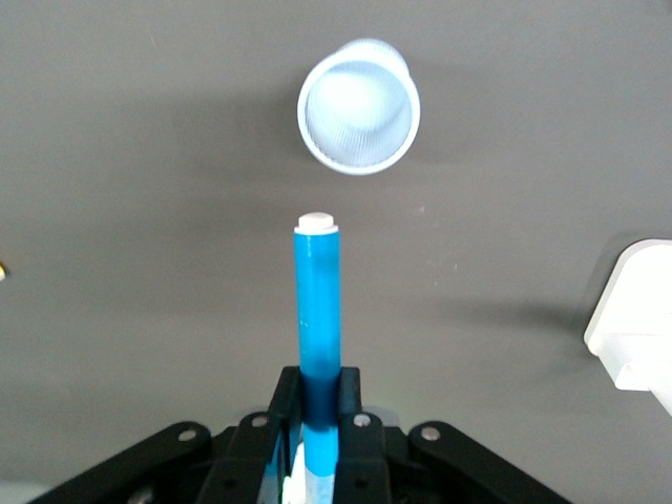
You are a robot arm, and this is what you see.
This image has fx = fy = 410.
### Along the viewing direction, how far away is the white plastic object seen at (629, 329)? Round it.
Roughly 49 cm from the viewpoint.

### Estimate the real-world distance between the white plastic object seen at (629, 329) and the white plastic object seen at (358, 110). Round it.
41 cm

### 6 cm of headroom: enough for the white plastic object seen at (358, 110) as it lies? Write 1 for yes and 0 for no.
0

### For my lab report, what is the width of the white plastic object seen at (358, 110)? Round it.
Approximately 9 cm.

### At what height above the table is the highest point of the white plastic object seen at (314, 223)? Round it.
It reaches 29 cm.

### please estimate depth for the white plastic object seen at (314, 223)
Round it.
Its depth is about 14 cm.

